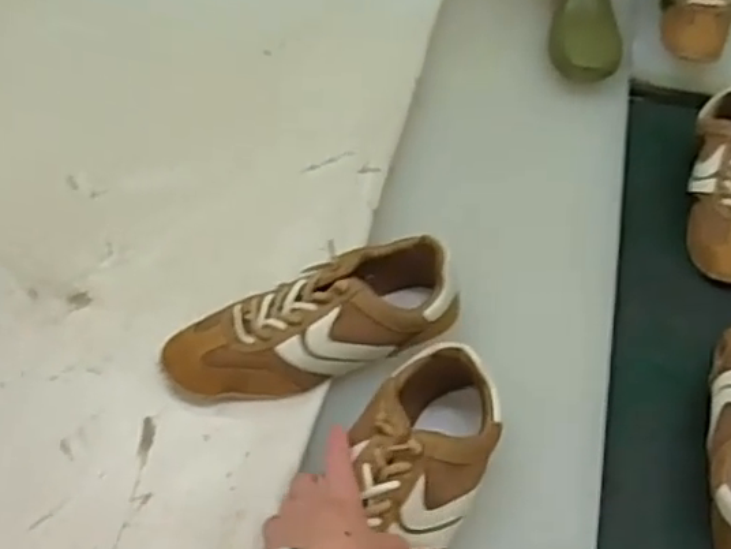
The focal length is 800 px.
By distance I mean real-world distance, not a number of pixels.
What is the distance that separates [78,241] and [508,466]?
455mm

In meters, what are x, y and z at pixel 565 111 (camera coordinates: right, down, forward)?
(0.225, -0.181, 0.958)

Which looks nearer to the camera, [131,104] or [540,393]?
[540,393]

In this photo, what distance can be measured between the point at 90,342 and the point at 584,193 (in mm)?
522

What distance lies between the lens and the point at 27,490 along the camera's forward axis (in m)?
0.598

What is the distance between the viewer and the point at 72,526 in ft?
1.901

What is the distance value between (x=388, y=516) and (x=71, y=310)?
362 mm

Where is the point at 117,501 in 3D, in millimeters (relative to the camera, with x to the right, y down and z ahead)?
(-192, 176, 596)

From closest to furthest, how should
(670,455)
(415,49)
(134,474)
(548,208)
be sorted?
(134,474), (670,455), (548,208), (415,49)

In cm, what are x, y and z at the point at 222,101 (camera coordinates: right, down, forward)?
(-17.2, -20.2, 98.0)

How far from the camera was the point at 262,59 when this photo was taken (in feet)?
3.393

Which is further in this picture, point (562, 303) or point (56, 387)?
point (562, 303)

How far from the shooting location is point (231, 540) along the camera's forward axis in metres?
0.572

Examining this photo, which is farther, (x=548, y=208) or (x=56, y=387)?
(x=548, y=208)

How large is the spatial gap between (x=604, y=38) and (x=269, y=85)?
398 mm

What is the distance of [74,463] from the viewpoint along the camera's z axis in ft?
2.018

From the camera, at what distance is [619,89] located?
973 mm

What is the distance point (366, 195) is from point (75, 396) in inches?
13.45

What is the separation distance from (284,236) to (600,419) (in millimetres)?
342

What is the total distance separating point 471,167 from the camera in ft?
3.065

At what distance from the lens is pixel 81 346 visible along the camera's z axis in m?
0.696

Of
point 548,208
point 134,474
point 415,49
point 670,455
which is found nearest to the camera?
point 134,474

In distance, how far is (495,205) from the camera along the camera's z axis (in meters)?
0.877
